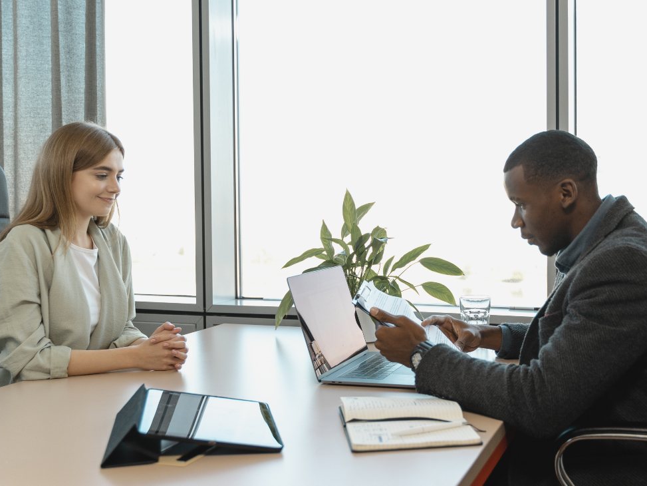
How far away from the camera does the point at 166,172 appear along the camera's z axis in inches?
116

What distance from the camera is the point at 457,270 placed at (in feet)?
6.81

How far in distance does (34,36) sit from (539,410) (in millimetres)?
2679

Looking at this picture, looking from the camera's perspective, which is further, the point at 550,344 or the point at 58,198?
the point at 58,198

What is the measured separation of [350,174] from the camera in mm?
2676

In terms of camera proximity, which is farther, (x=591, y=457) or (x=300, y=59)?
(x=300, y=59)

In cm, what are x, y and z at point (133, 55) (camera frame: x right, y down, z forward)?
(-86, -85, 298)

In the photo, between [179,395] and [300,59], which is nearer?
[179,395]

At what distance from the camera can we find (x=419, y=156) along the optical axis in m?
2.57

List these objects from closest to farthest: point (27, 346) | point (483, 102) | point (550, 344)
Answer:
point (550, 344) < point (27, 346) < point (483, 102)

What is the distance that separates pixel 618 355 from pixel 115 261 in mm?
1405

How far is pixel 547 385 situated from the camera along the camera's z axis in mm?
1107

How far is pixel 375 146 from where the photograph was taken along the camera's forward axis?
8.65 ft

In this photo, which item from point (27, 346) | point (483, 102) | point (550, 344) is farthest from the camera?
point (483, 102)

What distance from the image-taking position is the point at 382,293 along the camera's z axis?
177 cm

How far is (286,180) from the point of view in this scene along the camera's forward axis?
280 cm

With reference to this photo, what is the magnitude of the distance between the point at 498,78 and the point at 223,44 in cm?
117

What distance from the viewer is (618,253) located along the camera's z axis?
3.70ft

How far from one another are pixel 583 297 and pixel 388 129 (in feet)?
5.20

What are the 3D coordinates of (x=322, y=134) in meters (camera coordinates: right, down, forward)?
(0.00, -0.45, 2.72)

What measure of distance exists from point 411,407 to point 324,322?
0.50m

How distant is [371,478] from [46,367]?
915 millimetres

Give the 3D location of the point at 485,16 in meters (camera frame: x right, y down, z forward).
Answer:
(0.62, -0.86, 2.47)
